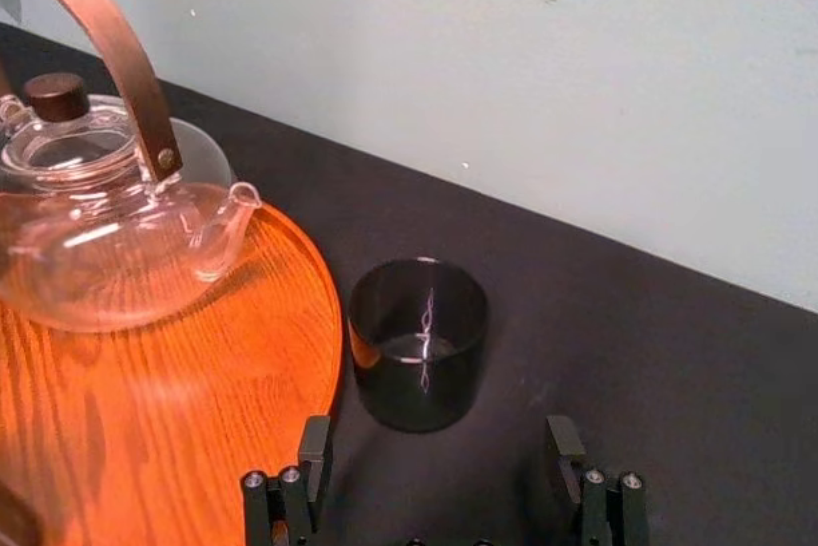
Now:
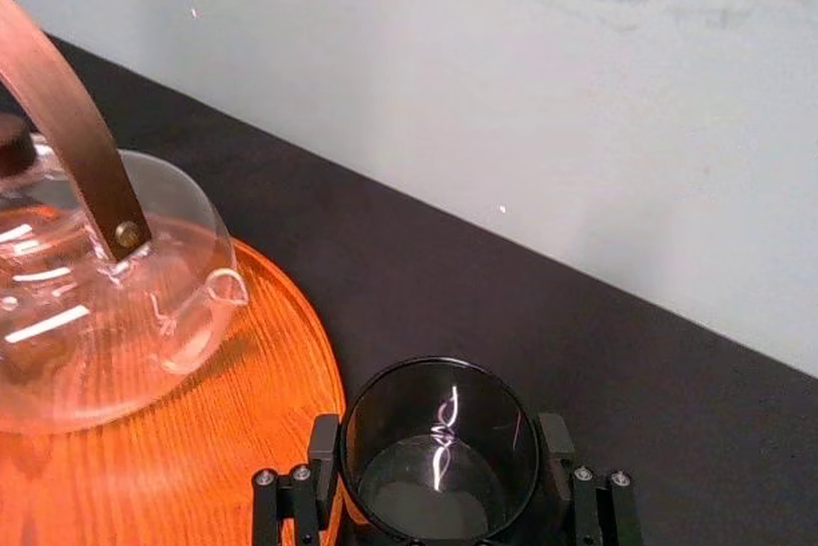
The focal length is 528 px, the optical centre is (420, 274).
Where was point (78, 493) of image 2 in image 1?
[125, 377]
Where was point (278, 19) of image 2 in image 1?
[268, 12]
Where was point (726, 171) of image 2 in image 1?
[636, 111]
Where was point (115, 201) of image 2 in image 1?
[158, 130]
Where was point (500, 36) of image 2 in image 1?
[454, 14]
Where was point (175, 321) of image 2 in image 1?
[201, 236]
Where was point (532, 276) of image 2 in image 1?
[492, 215]
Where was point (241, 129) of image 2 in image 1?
[236, 113]
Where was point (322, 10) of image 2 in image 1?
[306, 1]
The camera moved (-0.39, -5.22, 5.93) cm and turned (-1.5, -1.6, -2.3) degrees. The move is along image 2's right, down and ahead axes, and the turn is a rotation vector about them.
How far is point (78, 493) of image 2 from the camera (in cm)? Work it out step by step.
Match in image 1: (125, 377)
Lens distortion: small
With the camera's turn undone = (125, 377) rotated by (1.5, 1.6, 2.3) degrees = (142, 350)
Shift in y = 350 − 493 = -143 px
Pixels from centre = 350 − 274 = 76 px
Depth = (focal length × move down − pixels from centre × move ahead) / shift = (528 × (-5.22) − 76 × 5.93) / (-143) = (-2756.16 − 450.68) / (-143) = -3206.84 / (-143) = 22.4 cm
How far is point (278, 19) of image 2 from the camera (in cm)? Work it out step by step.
Match in image 1: (268, 12)
Lens distortion: small
With the camera's turn undone = (268, 12) rotated by (1.5, 1.6, 2.3) degrees = (293, -9)
Shift in y = -9 − 19 = -28 px
Pixels from centre = -9 − 274 = -283 px
Depth = (focal length × move down − pixels from centre × move ahead) / shift = (528 × (-5.22) − (-283) × 5.93) / (-28) = (-2756.16 − (-1678.19)) / (-28) = -1077.97 / (-28) = 38.5 cm
